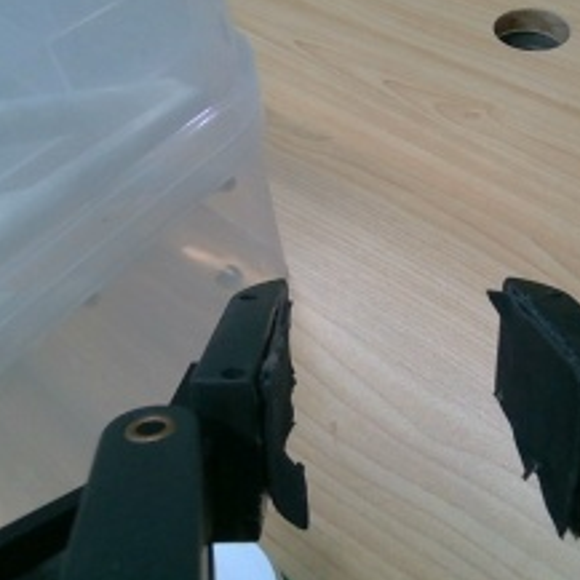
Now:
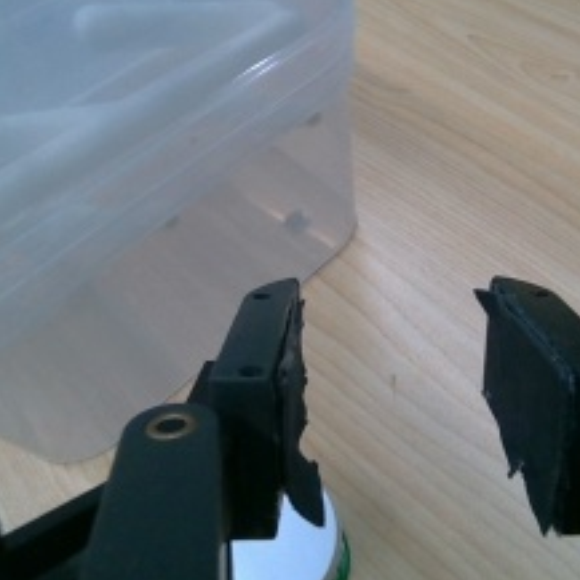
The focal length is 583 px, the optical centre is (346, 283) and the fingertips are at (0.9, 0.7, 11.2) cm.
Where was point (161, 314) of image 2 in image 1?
[96, 385]
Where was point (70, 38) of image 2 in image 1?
out of view
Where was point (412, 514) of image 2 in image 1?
[361, 561]
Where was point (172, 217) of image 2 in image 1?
[92, 295]
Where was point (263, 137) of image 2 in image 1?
[179, 207]
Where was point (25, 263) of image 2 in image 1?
out of view
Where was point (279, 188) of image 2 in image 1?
[200, 256]
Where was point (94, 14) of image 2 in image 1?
out of view
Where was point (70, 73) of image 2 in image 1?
out of view
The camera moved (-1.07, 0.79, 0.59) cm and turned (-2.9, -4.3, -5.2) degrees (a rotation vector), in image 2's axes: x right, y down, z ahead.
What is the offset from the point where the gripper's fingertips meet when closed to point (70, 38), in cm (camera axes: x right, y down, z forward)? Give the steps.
In image 1: out of view, so can't triangulate
Depth by eye ≈ 13.7 cm
Right of the camera = (x - centre x) · depth / focal length = (70 - 346) · 13.7 / 583 = -6.5 cm
Down from the camera = (y - centre y) · depth / focal length = (38 - 283) · 13.7 / 583 = -5.8 cm
From the fingertips = (right, down, depth) - fingertips = (-6.5, -5.8, 13.7) - (0.9, 0.7, 11.2) = (-7.4, -6.5, 2.5) cm
Between the fingers? no
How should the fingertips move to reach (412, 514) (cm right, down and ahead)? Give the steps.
In image 1: (361, 561)
Lens distortion: small
With the camera's turn undone = (361, 561) rotated by (2.9, 4.3, 5.2) degrees = (381, 529)
Disparity in x = 381 - 412 = -31 px
Pixels from centre = 381 - 346 = 35 px
Depth = (focal length · move right - pixels from centre · move ahead) / disparity = (583 · (-1.07) - 35 · 0.59) / (-31) = (-623.81 - 20.65) / (-31) = -644.46 / (-31) = 20.8 cm
Right of the camera = (x - centre x) · depth / focal length = (412 - 346) · 20.8 / 583 = 2.4 cm
Down from the camera = (y - centre y) · depth / focal length = (514 - 283) · 20.8 / 583 = 8.2 cm
From the fingertips = (right, down, depth) - fingertips = (2.4, 8.2, 20.8) - (0.9, 0.7, 11.2) = (1.5, 7.5, 9.6) cm
Between the fingers? no
